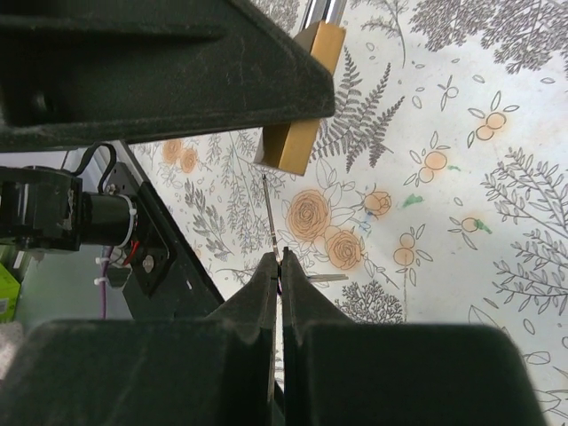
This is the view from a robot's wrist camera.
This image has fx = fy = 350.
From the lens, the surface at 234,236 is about 12.4 inches away.
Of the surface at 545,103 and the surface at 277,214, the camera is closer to the surface at 545,103.
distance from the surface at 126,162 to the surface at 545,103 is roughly 18.1 inches
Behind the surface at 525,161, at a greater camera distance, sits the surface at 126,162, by 11.7 inches.
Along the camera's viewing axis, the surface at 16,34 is 2.8 inches out.
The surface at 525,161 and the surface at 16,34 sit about 8.3 inches from each other.
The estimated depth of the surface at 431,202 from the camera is 8.1 inches.
